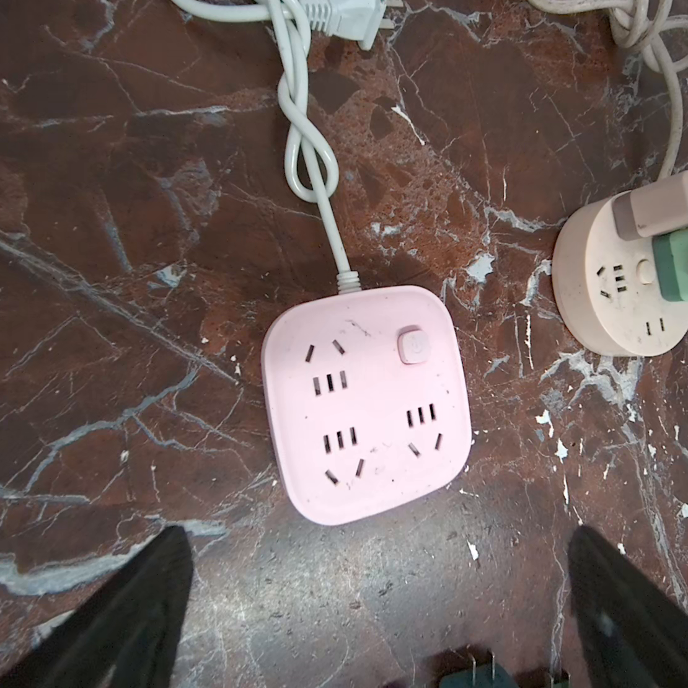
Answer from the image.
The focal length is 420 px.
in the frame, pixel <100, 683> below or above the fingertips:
Below
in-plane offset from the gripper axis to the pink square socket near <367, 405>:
Left: 0.005 m, down: 0.037 m
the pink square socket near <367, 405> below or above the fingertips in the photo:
Above
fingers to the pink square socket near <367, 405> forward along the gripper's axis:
0.098 m
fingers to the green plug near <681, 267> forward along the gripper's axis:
0.178 m
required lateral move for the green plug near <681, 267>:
Right
